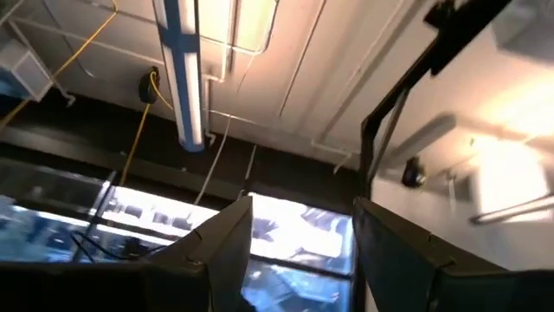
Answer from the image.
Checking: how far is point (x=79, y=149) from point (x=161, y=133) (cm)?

80.9 centimeters

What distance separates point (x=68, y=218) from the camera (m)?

2.948 meters

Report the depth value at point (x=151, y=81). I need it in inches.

97.1 inches

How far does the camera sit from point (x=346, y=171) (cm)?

371.7 centimeters

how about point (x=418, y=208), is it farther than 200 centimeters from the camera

Yes

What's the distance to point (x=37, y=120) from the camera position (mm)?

2830 millimeters

